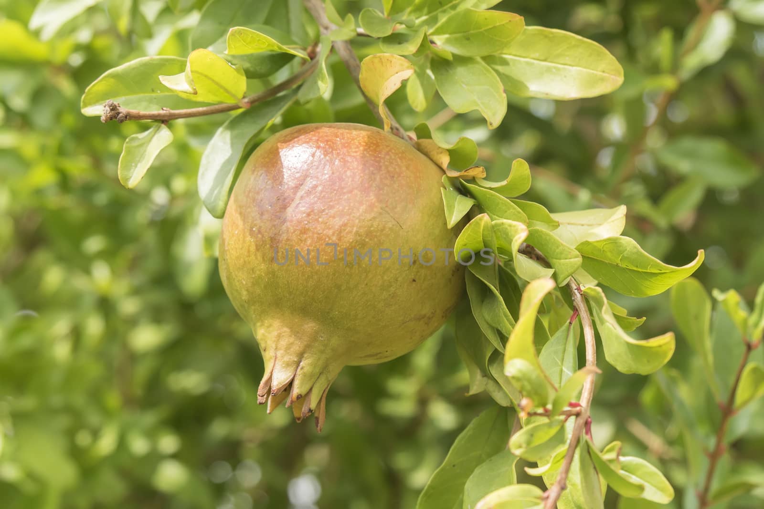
Say the depth of the curled leaf at (624, 343). Report lengths in millimeters. A rough figure will do. 316
Guess how far the brown twig at (211, 109) is from the lens. Report lengths in millimeters. A rough figure will do. 360
How far are the unripe pomegranate at (332, 256) and the green leaf at (556, 66) from each other? Report lengths in millimeters. A rough figure will do. 111
For this image, determine the depth of the green leaf at (556, 66). Report lengths in millimeters. A rough figure will do. 381
How far from the camera would you say the unripe pomegranate is? Report lengths in millimeters. A rough figure will do. 333
Compute the depth of the point at (399, 240) in camera coordinates. Report lengths in millimeters. A rough figure will do. 338
How much is the distance from the curled leaf at (624, 343) to the brown twig at (211, 109)? Report lengths in millimeters. A rough figure will do. 151
